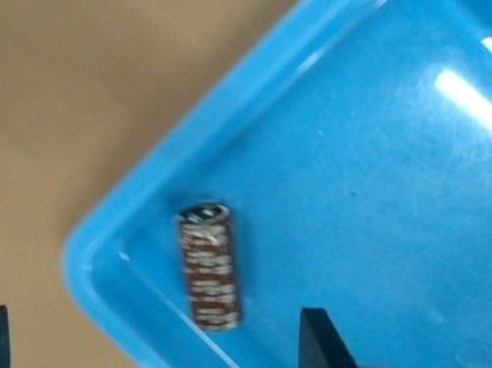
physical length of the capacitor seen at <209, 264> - 66 mm
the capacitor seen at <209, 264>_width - 27 mm
